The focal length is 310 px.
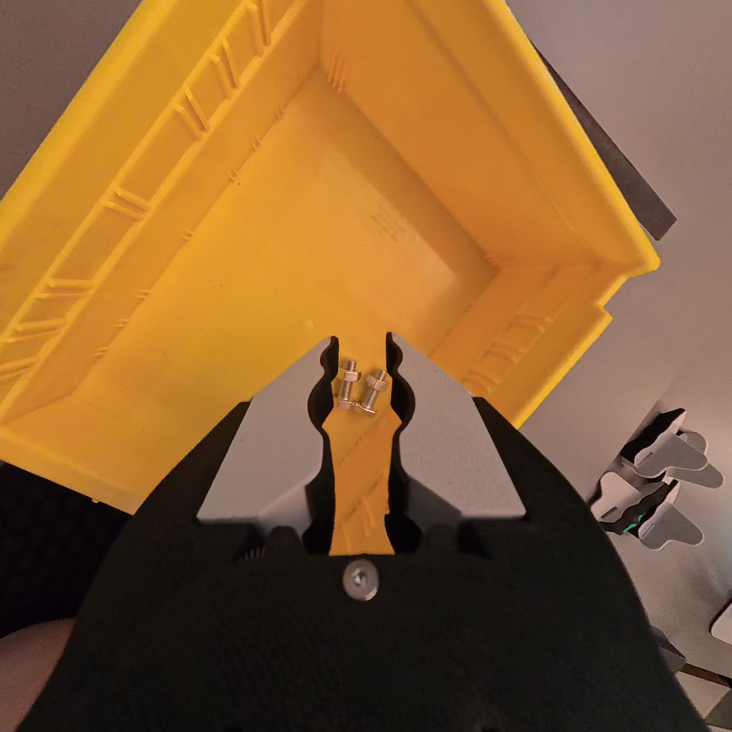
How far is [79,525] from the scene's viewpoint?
0.684 feet

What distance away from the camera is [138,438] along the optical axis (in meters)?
0.21

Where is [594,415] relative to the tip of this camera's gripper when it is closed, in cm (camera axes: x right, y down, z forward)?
(23.3, 6.3, 15.7)

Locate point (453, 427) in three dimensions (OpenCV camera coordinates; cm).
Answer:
(2.4, 1.7, 8.5)

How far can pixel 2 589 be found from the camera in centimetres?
20.8

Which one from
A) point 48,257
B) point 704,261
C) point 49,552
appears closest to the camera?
point 48,257

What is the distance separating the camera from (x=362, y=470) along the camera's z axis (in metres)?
0.23

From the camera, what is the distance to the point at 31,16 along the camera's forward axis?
15.6 centimetres

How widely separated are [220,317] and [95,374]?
8.7 cm

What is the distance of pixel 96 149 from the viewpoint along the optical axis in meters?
0.10

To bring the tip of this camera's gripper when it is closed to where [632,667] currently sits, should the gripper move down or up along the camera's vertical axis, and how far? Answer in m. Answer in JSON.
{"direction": "down", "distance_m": 0.057}

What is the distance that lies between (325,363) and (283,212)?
0.448 ft

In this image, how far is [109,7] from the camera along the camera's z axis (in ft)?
0.53

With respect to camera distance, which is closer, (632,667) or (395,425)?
(632,667)

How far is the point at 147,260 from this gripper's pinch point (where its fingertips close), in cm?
13.0

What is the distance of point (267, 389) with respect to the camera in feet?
0.33

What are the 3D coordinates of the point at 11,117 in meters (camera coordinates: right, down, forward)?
(-0.189, -0.132, 0.164)

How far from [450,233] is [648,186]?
18.3cm

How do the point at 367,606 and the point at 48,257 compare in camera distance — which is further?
the point at 48,257

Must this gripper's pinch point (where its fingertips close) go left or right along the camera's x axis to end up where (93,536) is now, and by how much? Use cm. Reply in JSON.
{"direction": "left", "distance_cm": 18.7}

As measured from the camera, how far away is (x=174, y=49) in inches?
4.08

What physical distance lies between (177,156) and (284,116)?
0.276 ft

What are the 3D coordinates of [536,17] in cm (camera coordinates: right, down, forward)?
(11.5, -23.3, 20.6)

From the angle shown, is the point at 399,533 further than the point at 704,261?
No

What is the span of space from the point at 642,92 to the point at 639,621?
0.35m

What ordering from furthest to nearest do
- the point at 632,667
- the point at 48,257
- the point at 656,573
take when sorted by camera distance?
the point at 656,573 → the point at 48,257 → the point at 632,667
